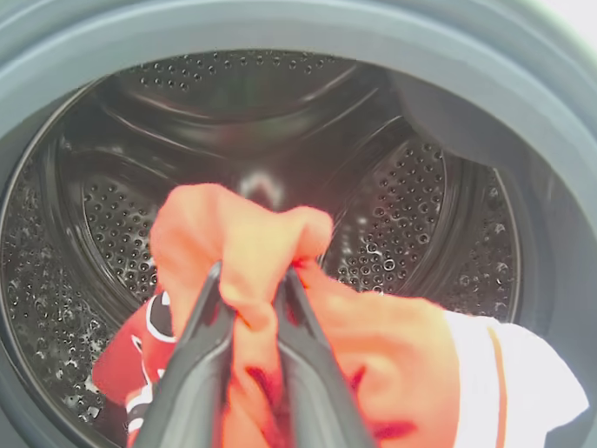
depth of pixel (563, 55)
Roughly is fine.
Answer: 0.13 metres
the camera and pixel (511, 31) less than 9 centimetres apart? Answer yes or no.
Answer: no
